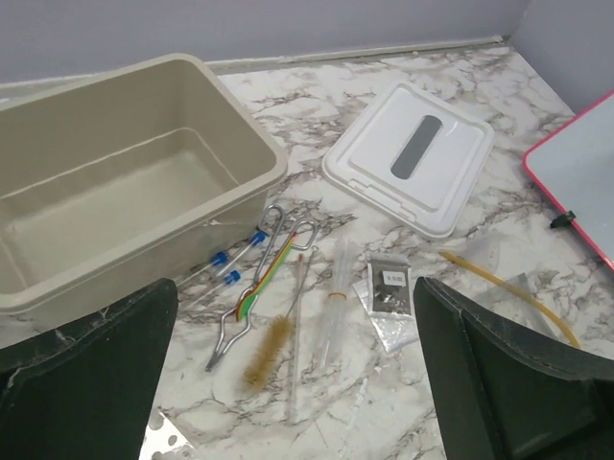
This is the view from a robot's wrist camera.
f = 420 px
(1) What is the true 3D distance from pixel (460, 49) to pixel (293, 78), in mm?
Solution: About 396 mm.
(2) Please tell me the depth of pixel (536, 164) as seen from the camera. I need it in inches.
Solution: About 26.2 in.
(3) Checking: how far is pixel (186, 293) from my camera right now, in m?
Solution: About 0.488 m.
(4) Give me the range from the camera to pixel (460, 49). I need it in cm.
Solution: About 87.0 cm.
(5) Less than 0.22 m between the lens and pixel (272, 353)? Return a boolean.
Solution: False
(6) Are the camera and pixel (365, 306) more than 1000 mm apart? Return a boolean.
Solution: False
